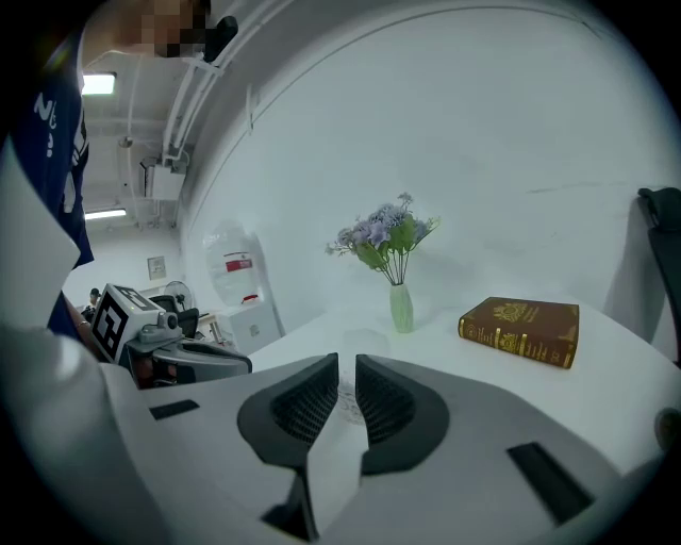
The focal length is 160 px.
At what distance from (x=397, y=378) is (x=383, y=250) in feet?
0.994

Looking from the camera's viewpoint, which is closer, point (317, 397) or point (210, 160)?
point (317, 397)

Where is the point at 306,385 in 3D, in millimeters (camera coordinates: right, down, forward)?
(-18, 56, 70)

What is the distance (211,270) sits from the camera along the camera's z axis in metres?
0.805

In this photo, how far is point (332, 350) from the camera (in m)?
0.391

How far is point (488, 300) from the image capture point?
0.321m

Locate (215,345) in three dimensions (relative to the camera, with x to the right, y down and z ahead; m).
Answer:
(-0.172, 0.098, 0.174)

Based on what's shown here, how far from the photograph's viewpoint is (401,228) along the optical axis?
1.042ft

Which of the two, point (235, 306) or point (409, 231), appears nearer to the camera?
point (409, 231)

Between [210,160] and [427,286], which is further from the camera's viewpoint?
[210,160]

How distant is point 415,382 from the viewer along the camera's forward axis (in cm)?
6.3

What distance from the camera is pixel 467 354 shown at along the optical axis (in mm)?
238

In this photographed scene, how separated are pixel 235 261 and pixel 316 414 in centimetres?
101.0

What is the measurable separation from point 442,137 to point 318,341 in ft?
2.540

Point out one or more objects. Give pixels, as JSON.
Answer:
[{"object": "tub", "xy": [347, 401]}]

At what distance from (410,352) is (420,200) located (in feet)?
1.487

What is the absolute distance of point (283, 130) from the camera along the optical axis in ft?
2.410

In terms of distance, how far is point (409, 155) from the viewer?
0.457 metres
